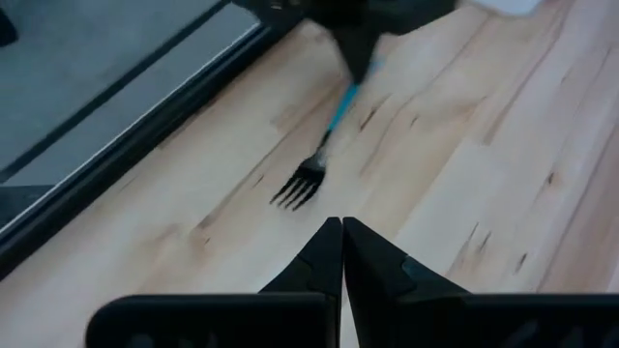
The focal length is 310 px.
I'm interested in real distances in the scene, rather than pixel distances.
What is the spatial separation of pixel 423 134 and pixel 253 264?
0.604 feet

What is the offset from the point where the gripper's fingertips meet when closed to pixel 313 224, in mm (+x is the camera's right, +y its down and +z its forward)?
(-9, 19, 142)

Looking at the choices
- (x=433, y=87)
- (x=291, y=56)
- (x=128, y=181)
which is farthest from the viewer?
(x=291, y=56)

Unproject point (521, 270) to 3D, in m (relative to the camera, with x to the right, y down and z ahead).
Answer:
(0.149, 0.066, 0.221)

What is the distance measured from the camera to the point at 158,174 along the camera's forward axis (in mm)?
289

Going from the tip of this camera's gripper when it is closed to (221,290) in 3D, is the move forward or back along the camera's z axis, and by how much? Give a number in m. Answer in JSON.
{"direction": "forward", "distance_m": 0.124}

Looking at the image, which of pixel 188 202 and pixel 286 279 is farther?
pixel 188 202

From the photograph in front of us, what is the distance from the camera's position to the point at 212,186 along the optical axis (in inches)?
10.93

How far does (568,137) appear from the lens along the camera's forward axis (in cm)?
26.8

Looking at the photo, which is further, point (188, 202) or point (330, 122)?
point (330, 122)

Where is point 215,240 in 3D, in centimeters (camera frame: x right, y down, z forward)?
(-7.9, 5.1, 25.3)

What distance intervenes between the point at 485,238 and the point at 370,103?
0.16 meters

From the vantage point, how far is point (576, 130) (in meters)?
0.27

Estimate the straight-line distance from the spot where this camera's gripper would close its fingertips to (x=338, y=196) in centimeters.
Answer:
15.2

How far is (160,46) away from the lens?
1.72 m

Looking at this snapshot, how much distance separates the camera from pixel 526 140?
0.885 feet

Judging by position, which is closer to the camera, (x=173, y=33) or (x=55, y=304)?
(x=55, y=304)

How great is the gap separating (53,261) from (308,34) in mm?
333

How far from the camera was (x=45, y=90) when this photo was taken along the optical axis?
1.65 metres

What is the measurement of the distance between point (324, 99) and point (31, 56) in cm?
230.6

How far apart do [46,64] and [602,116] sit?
237.5cm

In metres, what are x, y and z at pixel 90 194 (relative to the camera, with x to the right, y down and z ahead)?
(-0.198, 0.016, 0.277)

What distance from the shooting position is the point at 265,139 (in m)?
0.30

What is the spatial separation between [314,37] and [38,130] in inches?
69.95

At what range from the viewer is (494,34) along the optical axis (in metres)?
0.34

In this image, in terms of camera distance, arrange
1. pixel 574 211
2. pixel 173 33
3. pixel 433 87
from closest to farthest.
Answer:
pixel 574 211
pixel 433 87
pixel 173 33

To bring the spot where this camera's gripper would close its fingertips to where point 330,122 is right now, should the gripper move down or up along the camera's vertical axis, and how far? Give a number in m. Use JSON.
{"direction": "up", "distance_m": 0.071}
